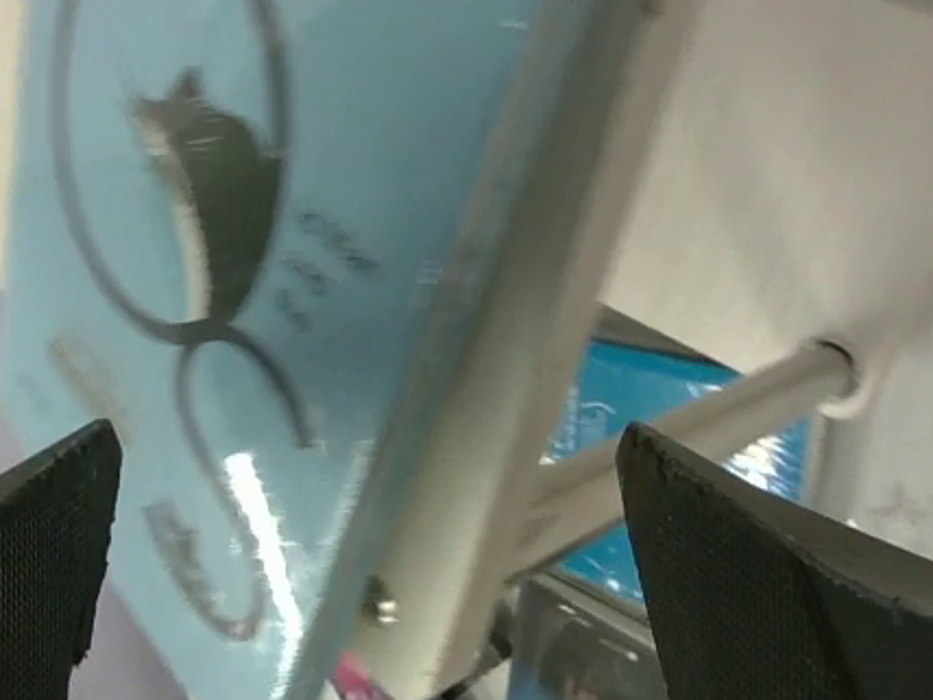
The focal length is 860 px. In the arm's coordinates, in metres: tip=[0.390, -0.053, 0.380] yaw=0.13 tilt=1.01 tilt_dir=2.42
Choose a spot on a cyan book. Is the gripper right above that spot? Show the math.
Cyan book: pixel (282, 134)
Where the gripper would land: (397, 427)
Offset right in the picture ≈ -0.024 m
Offset up in the picture ≈ 0.054 m
Picture right, in the arm's axes = (cos(yaw), sin(yaw)) = (cos(0.13), sin(0.13)) = (0.992, 0.130)
Picture up, in the arm's axes = (-sin(yaw), cos(yaw)) = (-0.130, 0.992)
Move = offset right × picture right + offset up × picture up = -0.024 × (0.992, 0.130) + 0.054 × (-0.130, 0.992) = (-0.031, 0.050) m
Goal = tip + move = (0.390, -0.053) + (-0.031, 0.050) = (0.359, -0.003) m
Length of the move = √((-0.031)² + 0.050²) = 0.059 m
Lined up (within 0.02 m)? 0.059 ≥ 0.02, so no
